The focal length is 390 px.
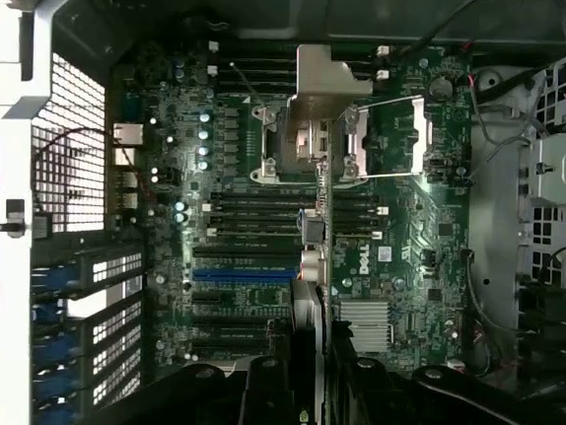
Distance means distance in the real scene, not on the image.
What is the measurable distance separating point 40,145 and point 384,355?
30.2cm

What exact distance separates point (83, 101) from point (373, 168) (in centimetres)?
23.0

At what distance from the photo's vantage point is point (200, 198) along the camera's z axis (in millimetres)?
341

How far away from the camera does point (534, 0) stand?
0.870ft

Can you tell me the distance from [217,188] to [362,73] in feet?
0.528

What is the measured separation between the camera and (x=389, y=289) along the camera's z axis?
0.338m

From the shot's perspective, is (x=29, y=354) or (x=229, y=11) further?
(x=229, y=11)

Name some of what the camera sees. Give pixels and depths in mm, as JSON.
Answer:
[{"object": "processor socket", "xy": [352, 149], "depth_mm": 332}, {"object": "motherboard", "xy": [389, 275], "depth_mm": 338}, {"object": "gpu", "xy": [308, 325], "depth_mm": 141}]

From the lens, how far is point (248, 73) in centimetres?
34.0

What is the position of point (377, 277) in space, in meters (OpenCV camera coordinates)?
(0.083, 0.057, 0.338)

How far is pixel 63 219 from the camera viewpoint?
0.246 metres

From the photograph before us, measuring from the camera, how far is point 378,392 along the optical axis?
8.9 cm

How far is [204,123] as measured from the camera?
0.340 meters

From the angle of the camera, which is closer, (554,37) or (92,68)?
(92,68)

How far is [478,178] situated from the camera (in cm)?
34.7

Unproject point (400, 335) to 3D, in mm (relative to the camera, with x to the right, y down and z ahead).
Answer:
(104, 109, 337)

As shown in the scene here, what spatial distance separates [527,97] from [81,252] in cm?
39.1

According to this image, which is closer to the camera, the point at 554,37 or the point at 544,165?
the point at 544,165
